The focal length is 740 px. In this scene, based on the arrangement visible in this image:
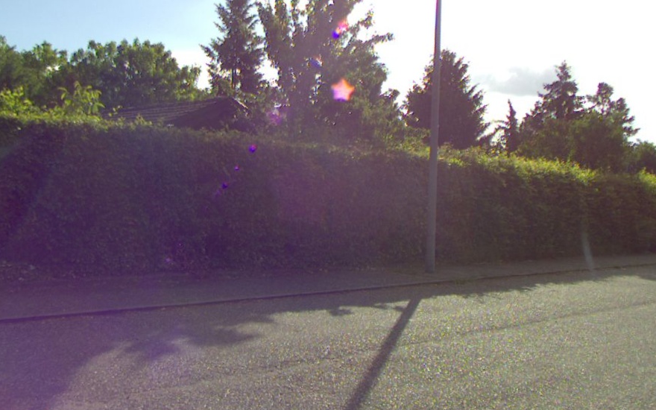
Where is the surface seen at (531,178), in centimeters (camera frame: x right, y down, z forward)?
(462, -59, 1844)

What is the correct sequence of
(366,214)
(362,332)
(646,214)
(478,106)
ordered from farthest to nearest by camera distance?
1. (478,106)
2. (646,214)
3. (366,214)
4. (362,332)

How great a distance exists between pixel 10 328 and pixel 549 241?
15.1 m

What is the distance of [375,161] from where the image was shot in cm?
1395

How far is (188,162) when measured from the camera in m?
10.6

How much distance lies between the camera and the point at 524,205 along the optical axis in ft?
60.2

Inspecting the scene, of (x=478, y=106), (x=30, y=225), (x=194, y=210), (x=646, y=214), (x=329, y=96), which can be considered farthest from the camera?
(x=478, y=106)

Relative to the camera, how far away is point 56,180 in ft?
29.6

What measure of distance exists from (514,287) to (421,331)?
5151mm

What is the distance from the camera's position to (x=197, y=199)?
1106 centimetres

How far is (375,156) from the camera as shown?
1392 centimetres

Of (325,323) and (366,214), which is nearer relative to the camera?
(325,323)

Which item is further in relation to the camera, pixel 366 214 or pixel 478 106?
pixel 478 106

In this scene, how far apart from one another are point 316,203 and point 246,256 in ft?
5.89

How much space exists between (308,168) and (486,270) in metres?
4.01

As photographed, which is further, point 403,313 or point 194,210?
point 194,210

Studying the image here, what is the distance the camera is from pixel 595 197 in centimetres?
2153

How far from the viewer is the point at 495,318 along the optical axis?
9.45 metres

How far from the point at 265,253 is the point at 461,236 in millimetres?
5843

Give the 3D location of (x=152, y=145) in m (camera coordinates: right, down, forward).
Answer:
(-2.45, -0.80, 10.10)

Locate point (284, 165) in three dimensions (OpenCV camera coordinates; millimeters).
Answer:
(-733, -614, 12124)

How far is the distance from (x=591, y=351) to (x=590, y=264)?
10213 mm

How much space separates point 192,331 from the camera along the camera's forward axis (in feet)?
23.6
